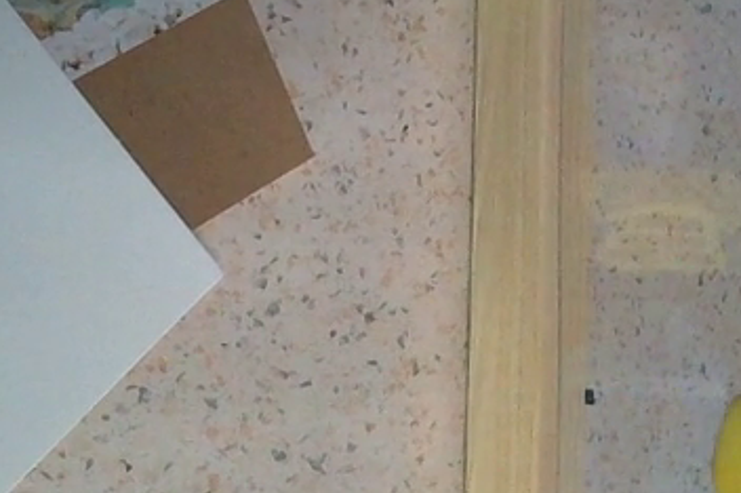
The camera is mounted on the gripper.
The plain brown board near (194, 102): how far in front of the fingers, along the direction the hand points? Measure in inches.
Roughly 4 inches.

